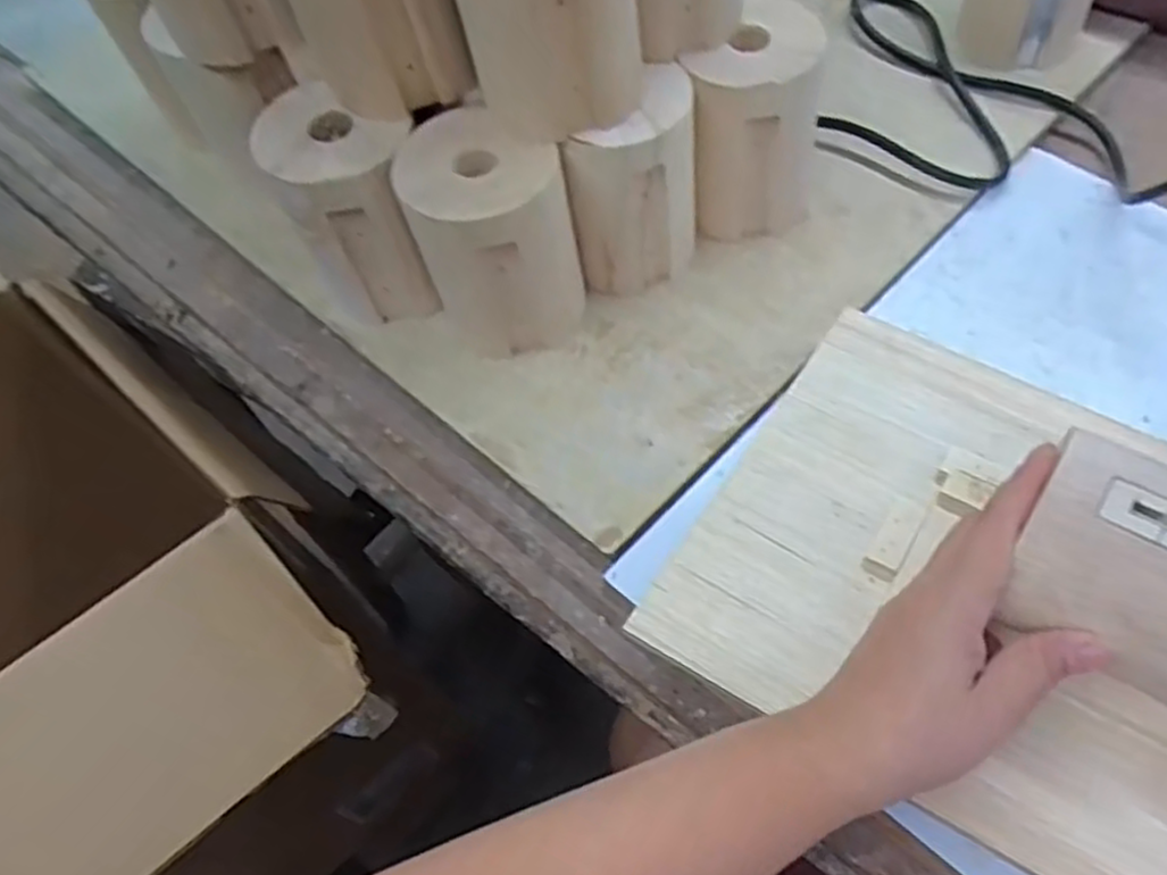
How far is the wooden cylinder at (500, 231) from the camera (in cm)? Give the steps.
Endpoints: (463, 106), (513, 354)
Actual size ≈ 13.5 cm
Apparent size = √((513 - 463)² + (354 - 106)²) = 253 px
Focal length ≈ 820 px
Depth = focal length · actual size / apparent size = 820 · 13.5 / 253 = 43.8 cm
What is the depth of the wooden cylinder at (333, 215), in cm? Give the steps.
Endpoints: (319, 81), (363, 317)
Actual size ≈ 13.1 cm
Apparent size = √((363 - 319)² + (317 - 81)²) = 240 px
Depth = focal length · actual size / apparent size = 820 · 13.1 / 240 = 44.8 cm
